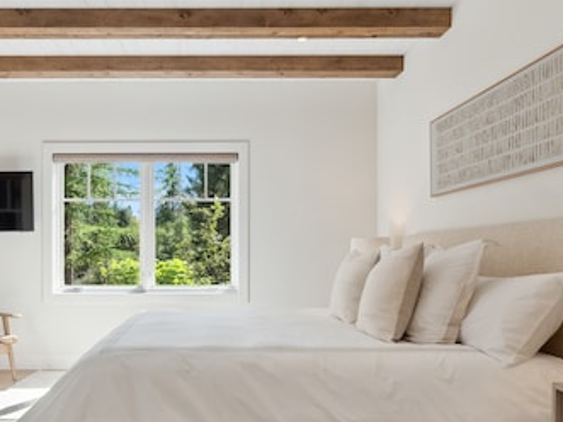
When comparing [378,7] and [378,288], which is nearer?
[378,288]

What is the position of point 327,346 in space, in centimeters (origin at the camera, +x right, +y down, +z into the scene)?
(17, 51, 224)

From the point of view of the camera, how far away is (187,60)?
15.5 feet

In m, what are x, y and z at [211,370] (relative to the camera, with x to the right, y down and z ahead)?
(-0.25, 0.56, 2.05)

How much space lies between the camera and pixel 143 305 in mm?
5203

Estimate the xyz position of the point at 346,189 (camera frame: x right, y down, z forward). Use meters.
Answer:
(0.56, -0.18, 5.49)

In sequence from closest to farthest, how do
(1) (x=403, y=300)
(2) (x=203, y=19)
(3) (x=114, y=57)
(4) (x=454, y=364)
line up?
(4) (x=454, y=364), (1) (x=403, y=300), (2) (x=203, y=19), (3) (x=114, y=57)

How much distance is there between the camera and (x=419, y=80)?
4.64 metres

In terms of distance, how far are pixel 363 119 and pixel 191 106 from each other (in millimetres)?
1553

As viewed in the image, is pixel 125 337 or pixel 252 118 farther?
pixel 252 118

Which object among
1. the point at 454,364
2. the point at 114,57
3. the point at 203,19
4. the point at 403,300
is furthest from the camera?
the point at 114,57

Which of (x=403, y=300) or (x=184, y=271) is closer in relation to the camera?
(x=403, y=300)

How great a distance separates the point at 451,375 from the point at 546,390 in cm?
31

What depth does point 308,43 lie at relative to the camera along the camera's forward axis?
4.64m

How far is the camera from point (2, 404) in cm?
381

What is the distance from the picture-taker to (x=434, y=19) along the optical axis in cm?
408

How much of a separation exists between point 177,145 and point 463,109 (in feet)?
8.32

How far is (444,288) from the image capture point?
2.53 meters

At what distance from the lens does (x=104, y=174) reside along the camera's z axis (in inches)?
211

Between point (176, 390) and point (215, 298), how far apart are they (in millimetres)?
3332

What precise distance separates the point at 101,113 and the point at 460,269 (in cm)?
374

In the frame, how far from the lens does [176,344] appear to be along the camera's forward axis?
221 centimetres

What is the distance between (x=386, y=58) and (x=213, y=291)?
8.03 ft
